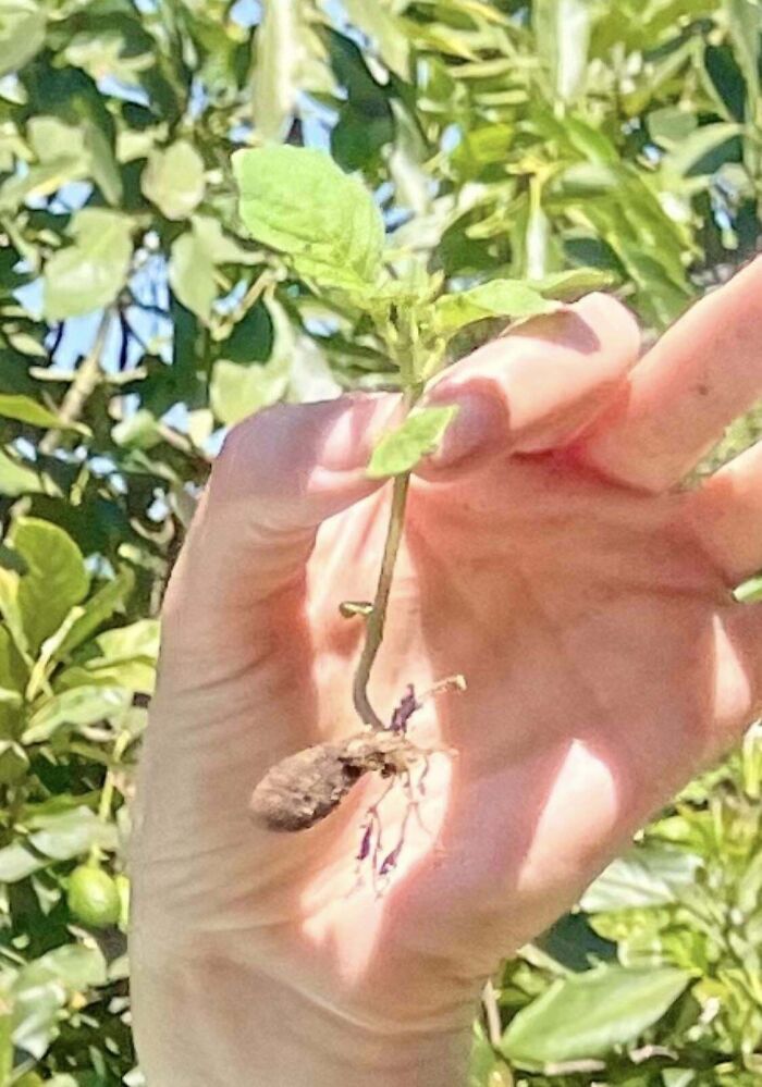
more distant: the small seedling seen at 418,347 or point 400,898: point 400,898
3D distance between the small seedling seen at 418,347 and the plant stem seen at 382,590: 1.6 inches
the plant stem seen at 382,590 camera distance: 17.1 inches
